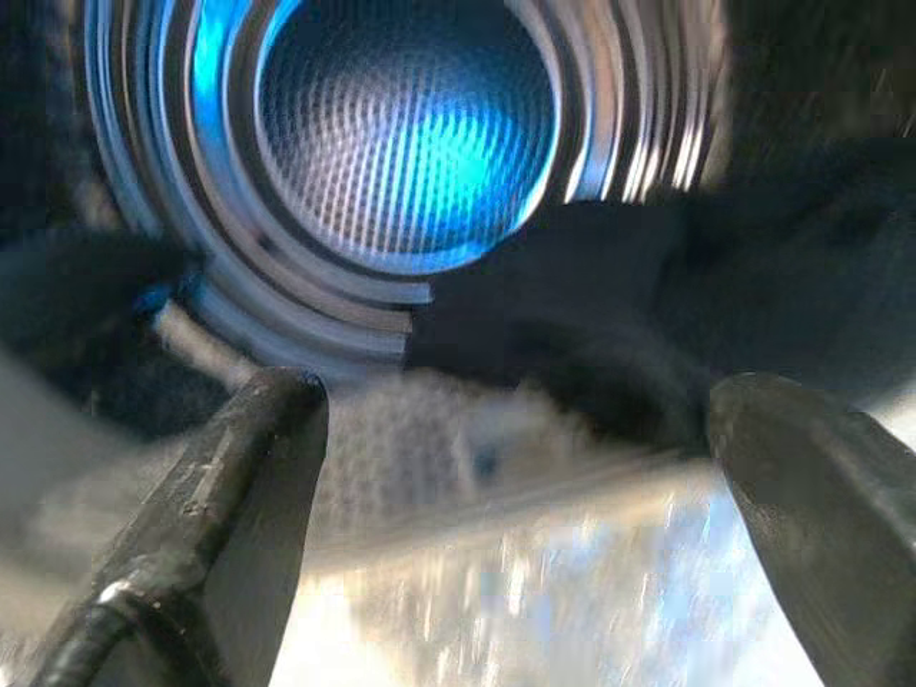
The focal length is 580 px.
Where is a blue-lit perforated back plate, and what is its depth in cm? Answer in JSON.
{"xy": [408, 113], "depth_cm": 59.2}
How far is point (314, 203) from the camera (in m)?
0.578
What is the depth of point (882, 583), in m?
0.063
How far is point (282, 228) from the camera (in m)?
0.568
